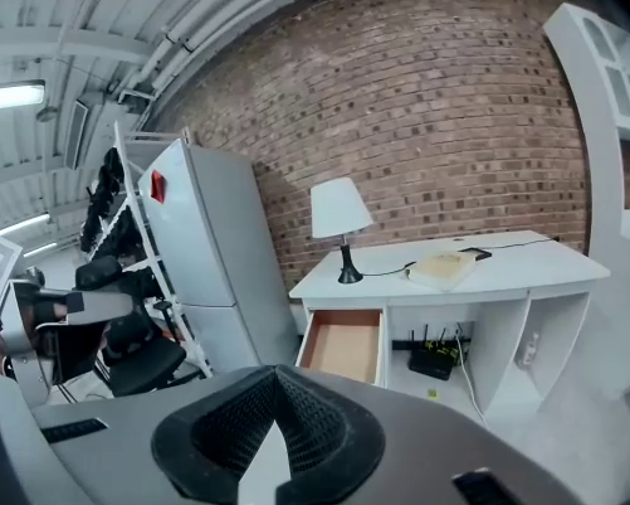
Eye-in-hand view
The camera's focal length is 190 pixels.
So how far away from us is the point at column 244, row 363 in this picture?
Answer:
988 mm
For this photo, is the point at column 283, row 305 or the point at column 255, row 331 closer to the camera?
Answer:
The point at column 255, row 331
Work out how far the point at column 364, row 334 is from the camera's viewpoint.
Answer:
752 mm
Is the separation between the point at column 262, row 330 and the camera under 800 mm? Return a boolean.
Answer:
False
